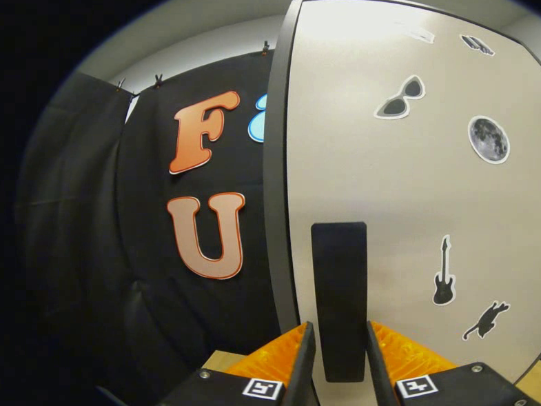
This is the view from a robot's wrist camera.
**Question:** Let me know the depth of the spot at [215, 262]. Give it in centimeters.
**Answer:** 74.7 cm

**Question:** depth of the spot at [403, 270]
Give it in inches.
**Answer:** 5.4 in

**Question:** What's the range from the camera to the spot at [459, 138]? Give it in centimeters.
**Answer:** 12.2 cm

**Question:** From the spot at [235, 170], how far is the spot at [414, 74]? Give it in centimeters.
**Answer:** 64.1 cm

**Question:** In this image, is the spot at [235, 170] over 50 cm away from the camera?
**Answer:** yes

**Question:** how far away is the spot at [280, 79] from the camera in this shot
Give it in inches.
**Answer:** 6.6 in

